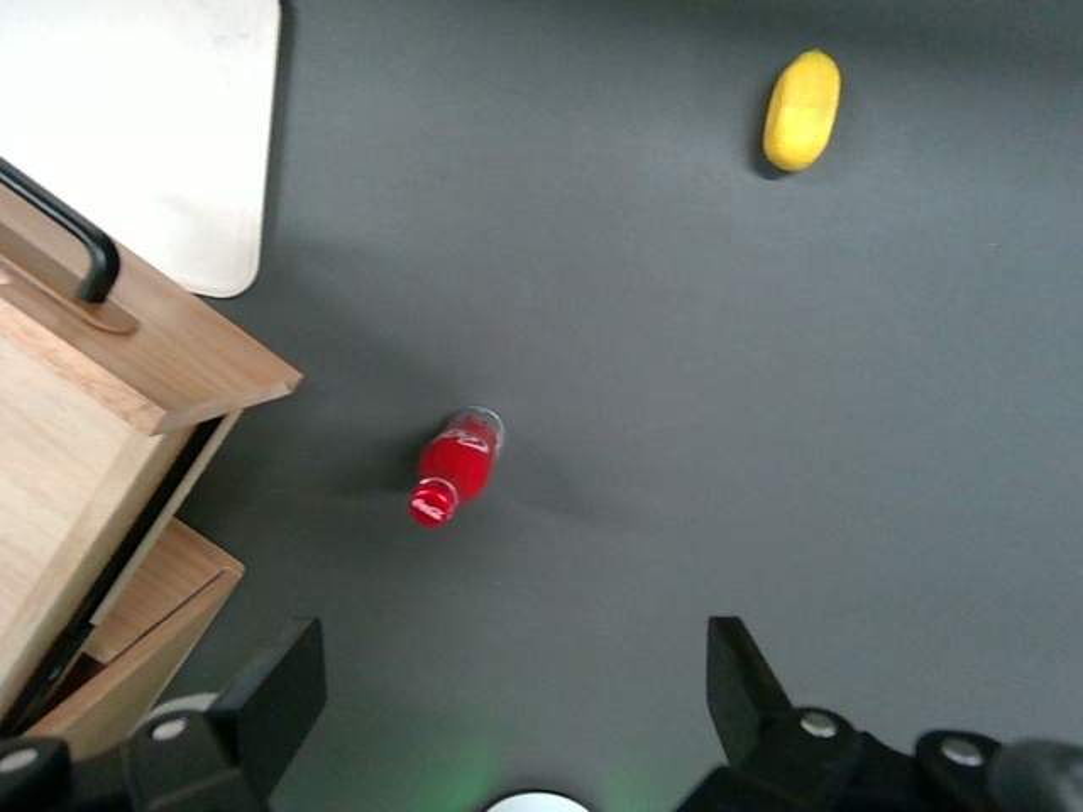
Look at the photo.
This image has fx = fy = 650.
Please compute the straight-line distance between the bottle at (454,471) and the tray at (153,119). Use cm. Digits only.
40.9

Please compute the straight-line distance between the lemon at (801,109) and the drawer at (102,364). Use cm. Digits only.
48.9

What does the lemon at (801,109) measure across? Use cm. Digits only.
5.3

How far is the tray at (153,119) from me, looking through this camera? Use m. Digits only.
0.552

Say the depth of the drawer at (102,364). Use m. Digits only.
0.280

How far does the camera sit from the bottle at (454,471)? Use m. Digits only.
0.458

